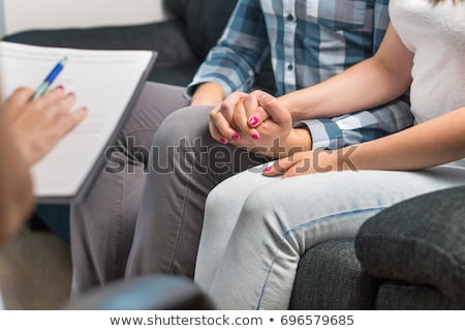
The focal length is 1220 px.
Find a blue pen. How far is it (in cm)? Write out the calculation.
Pixel: (50, 78)
Opposite edges: (33, 98), (66, 57)
Apparent size = sqrt((66 - 33)^2 + (98 - 57)^2) = 53 px
Physical size: about 9.0 cm
Depth = focal length * physical size / apparent size = 1220 * 9.0 / 53 = 207.2 cm
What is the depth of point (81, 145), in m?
2.002
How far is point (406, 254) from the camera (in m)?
2.318
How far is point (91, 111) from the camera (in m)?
2.059
